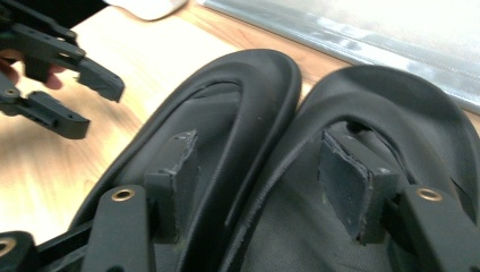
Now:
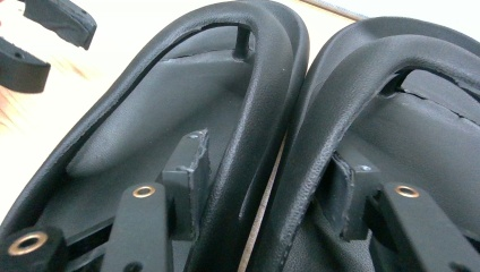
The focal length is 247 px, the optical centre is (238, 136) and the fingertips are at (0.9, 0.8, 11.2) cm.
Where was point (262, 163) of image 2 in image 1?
[248, 180]
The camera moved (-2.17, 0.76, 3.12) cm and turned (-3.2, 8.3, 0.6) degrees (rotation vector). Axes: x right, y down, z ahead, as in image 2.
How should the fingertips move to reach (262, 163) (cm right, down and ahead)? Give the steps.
In image 1: (248, 180)
Lens distortion: small
Without the rotation = (248, 180) rotated by (3.2, -8.3, -0.6) degrees = (213, 166)
Shift in x = 213 - 262 = -49 px
Pixels from centre = 213 - 238 = -25 px
Depth = (focal length * move right - pixels from centre * move ahead) / shift = (247 * (-2.17) - (-25) * 3.12) / (-49) = (-535.99 - (-78)) / (-49) = -457.99 / (-49) = 9.3 cm
Right of the camera = (x - centre x) * depth / focal length = (262 - 238) * 9.3 / 247 = 0.9 cm
Down from the camera = (y - centre y) * depth / focal length = (163 - 136) * 9.3 / 247 = 1.0 cm
Offset = (right, down, depth) - fingertips = (0.9, 1.0, 9.3) - (0.9, 0.8, 11.2) = (0.0, 0.2, -1.9) cm
Between the fingers? yes
